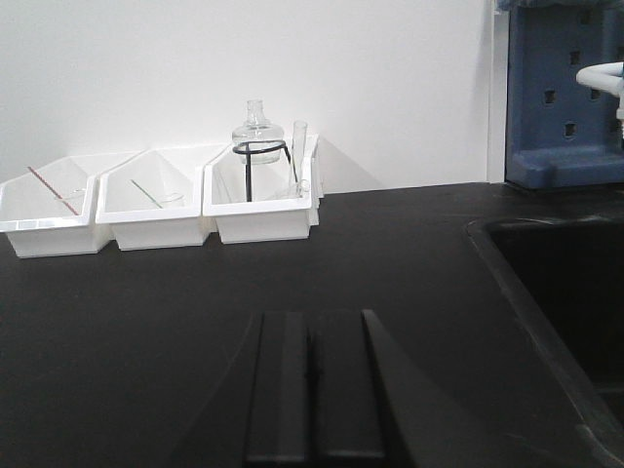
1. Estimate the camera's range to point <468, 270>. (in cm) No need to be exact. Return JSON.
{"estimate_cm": 55}
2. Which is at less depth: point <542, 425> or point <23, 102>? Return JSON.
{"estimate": "point <542, 425>"}
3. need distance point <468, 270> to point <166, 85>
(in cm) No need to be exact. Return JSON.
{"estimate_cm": 60}
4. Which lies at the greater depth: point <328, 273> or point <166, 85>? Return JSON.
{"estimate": "point <166, 85>"}
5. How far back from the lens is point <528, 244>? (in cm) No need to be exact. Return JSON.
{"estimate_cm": 63}
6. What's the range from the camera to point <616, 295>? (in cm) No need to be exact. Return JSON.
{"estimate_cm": 65}
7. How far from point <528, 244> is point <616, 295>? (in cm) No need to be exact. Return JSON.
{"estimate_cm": 15}
